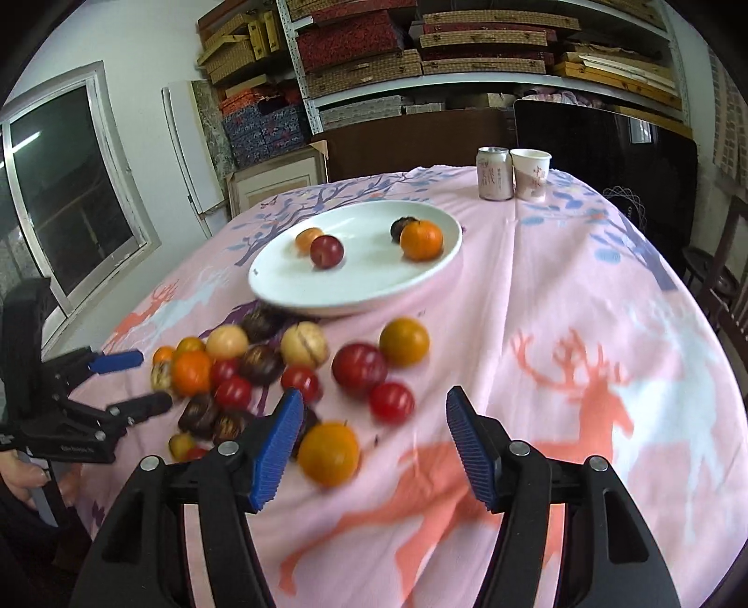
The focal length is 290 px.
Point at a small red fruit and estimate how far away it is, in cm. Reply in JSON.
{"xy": [391, 401], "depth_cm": 17.4}
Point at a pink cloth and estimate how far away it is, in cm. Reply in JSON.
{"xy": [584, 290], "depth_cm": 22.5}
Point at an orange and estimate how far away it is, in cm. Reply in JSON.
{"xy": [328, 452], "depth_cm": 14.6}
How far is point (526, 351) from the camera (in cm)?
20.1
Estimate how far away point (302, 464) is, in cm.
15.0
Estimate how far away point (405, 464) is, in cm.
15.7
